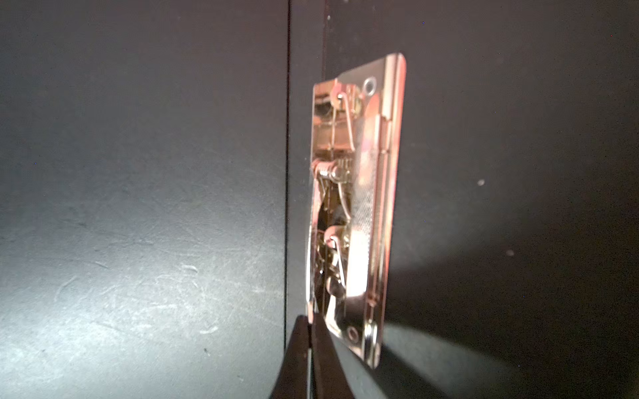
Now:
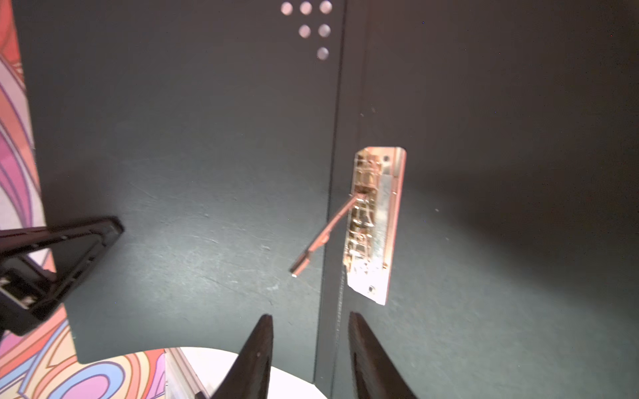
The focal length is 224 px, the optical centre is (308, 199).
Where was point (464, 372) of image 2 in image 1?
out of view
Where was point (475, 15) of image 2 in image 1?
out of view
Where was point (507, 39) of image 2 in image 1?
out of view
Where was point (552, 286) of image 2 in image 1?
out of view
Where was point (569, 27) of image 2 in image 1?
out of view
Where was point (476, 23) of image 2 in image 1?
out of view
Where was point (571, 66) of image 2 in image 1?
out of view
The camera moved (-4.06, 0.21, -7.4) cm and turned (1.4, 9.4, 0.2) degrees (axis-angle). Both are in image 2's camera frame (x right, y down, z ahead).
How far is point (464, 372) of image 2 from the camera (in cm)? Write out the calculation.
In image 1: out of view, so can't triangulate
Estimated depth ≈ 12.7 cm
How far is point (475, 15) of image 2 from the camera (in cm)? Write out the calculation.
In image 1: out of view, so can't triangulate
Estimated depth ≈ 11.2 cm
